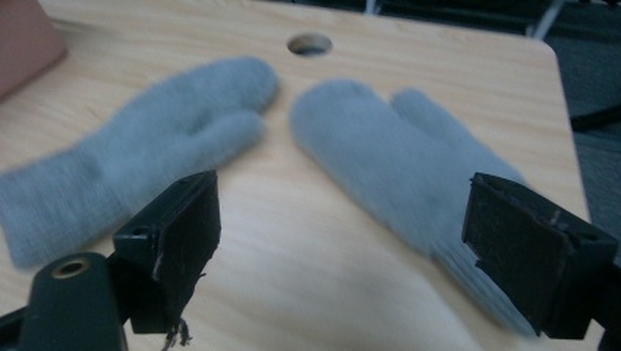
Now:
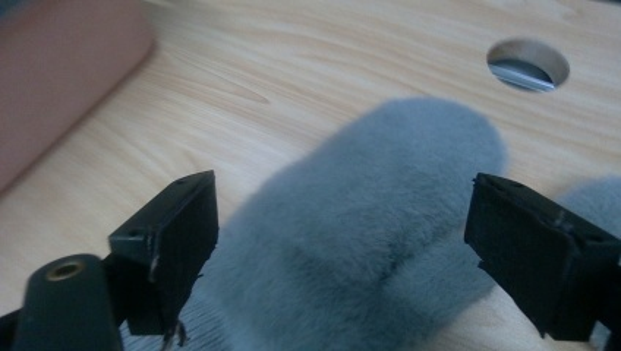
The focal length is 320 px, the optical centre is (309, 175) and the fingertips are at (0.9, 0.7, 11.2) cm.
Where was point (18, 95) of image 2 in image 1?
out of view
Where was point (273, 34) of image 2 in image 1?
[153, 41]
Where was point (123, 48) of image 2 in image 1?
[39, 49]
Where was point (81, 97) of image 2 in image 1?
[6, 79]
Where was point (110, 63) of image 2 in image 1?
[29, 58]
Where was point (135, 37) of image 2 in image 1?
[49, 42]
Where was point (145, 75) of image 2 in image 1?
[58, 69]
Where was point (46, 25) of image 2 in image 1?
out of view
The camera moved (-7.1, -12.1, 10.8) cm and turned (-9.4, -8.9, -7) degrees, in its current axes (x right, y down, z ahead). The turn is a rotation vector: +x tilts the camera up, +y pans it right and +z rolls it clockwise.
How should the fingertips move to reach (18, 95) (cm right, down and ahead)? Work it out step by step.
Same point in image 1: out of view, so can't triangulate
Depth by eye ≈ 17.8 cm
Right of the camera ≈ -16.4 cm
Down from the camera ≈ -4.5 cm
Offset = (right, down, depth) - fingertips = (-16.4, -4.5, 17.8) - (0.9, 0.7, 11.2) = (-17.3, -5.2, 6.6) cm
Would closing now pinch that exact spot? no
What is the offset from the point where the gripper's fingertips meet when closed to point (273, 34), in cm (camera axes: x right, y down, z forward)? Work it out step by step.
Same point in image 1: (153, 41)
Lens distortion: small
Without the rotation = (153, 41) rotated by (9.4, 8.9, 7) degrees = (220, -32)
Parallax in y = -32 - 34 = -66 px
Pixels from centre = -32 - 175 = -207 px
Depth = (focal length * move down - pixels from centre * move ahead) / parallax = (320 * (-12.1) - (-207) * 10.8) / (-66) = (-3872 - (-2235.6)) / (-66) = -1636.4 / (-66) = 24.8 cm
Right of the camera ≈ -2.9 cm
Down from the camera ≈ -11.0 cm
Offset = (right, down, depth) - fingertips = (-2.9, -11.0, 24.8) - (0.9, 0.7, 11.2) = (-3.8, -11.7, 13.6) cm
Would closing now pinch that exact spot? no
